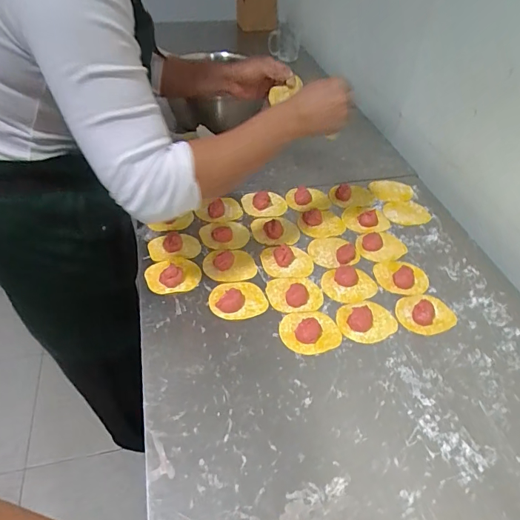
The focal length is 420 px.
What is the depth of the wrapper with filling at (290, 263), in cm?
72.1
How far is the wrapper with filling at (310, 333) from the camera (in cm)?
61.3
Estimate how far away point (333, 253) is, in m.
0.74
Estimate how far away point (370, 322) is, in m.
0.63
